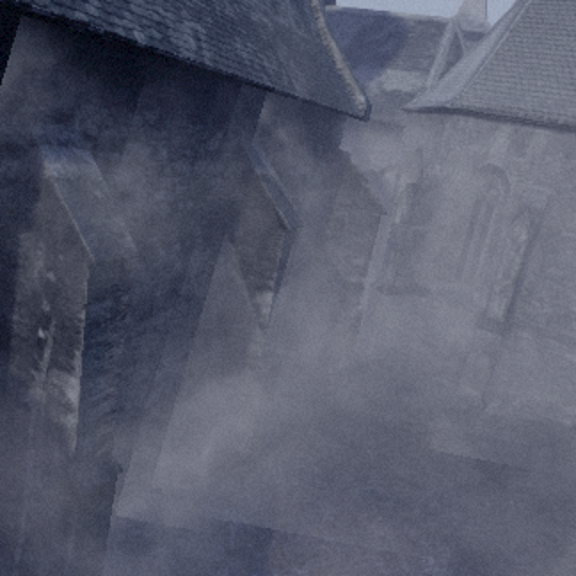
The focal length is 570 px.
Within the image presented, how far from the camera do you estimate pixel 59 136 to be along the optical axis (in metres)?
5.80

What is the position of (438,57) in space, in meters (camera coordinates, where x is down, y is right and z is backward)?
(-9.16, 5.94, -22.25)

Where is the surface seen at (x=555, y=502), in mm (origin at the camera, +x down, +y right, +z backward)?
(4393, 5507, -11896)

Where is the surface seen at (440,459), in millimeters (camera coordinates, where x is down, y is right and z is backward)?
(3748, 3334, -12653)

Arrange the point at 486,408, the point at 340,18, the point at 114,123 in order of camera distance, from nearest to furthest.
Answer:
the point at 114,123 < the point at 486,408 < the point at 340,18

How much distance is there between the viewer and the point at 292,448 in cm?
1193

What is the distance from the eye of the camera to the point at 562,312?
15.1m

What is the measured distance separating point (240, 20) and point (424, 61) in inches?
613

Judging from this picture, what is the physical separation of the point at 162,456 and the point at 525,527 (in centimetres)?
689

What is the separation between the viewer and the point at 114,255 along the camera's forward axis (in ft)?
18.7

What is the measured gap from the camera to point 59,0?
16.6 feet

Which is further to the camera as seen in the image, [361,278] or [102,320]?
[361,278]

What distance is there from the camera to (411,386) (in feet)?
53.1

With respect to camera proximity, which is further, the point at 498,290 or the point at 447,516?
the point at 498,290

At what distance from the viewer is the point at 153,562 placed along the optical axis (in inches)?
329

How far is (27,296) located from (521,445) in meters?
12.3

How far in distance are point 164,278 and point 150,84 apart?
281 cm

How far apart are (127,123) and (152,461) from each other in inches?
225

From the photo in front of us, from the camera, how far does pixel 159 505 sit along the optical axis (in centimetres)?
952

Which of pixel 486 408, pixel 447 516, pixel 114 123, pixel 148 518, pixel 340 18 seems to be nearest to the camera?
pixel 114 123

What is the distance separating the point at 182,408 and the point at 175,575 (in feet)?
9.06

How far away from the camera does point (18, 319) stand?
602 cm

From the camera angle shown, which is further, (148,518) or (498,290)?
(498,290)
